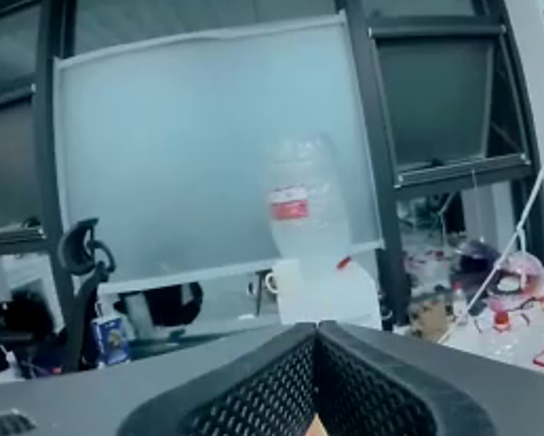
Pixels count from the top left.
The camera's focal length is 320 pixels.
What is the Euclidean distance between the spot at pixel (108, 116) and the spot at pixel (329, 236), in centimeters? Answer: Just about 128.1 centimeters.
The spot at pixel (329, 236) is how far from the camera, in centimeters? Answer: It's about 96.8 centimeters away.
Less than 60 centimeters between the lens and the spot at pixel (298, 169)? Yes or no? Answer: No.
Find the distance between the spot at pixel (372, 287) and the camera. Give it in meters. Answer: The spot at pixel (372, 287) sits about 0.951 meters away.
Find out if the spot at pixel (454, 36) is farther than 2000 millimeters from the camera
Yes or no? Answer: No.
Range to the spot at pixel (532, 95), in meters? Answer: The spot at pixel (532, 95) sits about 1.267 meters away.
